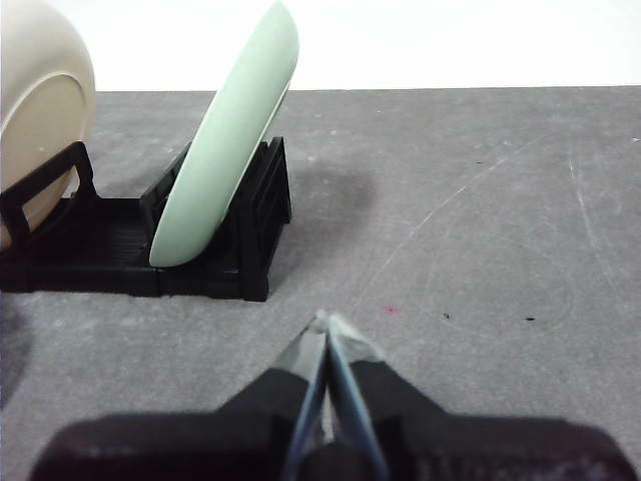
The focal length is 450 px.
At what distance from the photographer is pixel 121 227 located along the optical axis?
0.403 m

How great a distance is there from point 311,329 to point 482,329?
0.202 meters

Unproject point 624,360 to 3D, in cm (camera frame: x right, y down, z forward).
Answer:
(17.2, 7.0, 26.3)

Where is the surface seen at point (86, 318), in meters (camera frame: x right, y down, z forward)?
(-0.166, 0.054, 0.313)

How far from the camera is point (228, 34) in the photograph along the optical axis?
2.324 feet

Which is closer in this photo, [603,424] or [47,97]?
[603,424]

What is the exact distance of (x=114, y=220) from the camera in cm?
41.1

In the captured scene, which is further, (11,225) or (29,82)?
(11,225)

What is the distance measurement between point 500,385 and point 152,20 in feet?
2.372

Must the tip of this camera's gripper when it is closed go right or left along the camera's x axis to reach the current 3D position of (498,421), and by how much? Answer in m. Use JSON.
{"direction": "right", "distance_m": 0.022}

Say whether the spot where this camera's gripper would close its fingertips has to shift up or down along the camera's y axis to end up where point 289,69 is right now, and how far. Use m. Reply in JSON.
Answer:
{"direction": "up", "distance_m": 0.129}

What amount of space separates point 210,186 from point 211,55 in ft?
1.878

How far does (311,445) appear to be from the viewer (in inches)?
4.06

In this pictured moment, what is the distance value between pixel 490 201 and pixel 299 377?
1.201 feet

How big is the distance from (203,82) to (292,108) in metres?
0.193

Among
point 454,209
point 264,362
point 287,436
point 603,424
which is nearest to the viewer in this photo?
point 287,436

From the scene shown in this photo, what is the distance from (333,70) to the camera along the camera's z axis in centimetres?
72.3

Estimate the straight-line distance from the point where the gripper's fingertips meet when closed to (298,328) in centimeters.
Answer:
16.7

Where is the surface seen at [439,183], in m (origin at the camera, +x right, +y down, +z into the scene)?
(0.111, -0.056, 0.453)

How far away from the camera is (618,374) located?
0.255 m

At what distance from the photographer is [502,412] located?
0.784 ft

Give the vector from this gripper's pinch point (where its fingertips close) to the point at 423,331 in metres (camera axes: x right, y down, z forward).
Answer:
(0.061, 0.033, 0.156)

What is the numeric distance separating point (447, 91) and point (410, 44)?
0.091m

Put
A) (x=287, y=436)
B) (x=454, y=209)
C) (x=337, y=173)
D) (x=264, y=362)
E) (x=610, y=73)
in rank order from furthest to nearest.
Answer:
(x=610, y=73), (x=337, y=173), (x=454, y=209), (x=264, y=362), (x=287, y=436)

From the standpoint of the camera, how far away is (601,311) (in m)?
0.296

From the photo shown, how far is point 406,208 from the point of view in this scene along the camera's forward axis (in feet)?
1.361

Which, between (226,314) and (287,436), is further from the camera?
(226,314)
